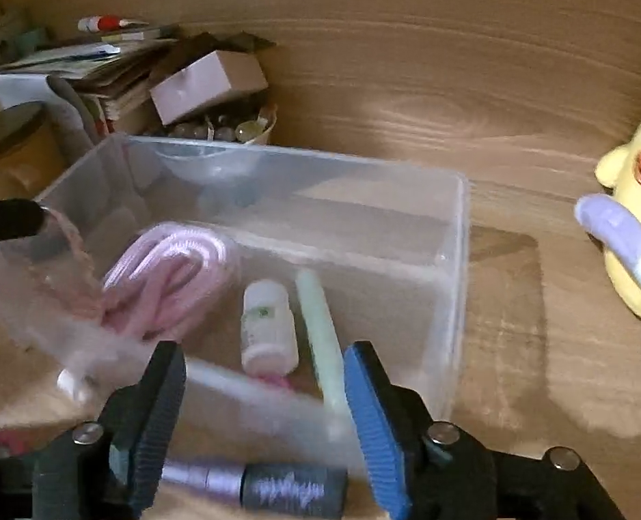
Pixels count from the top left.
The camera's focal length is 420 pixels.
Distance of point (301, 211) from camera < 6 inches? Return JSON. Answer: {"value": false}
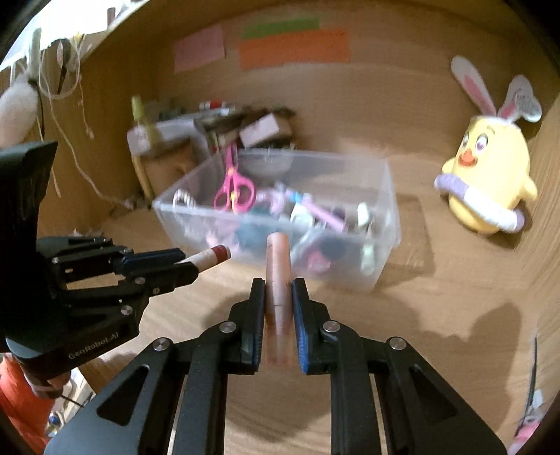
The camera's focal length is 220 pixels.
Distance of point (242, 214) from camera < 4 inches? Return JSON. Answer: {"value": false}
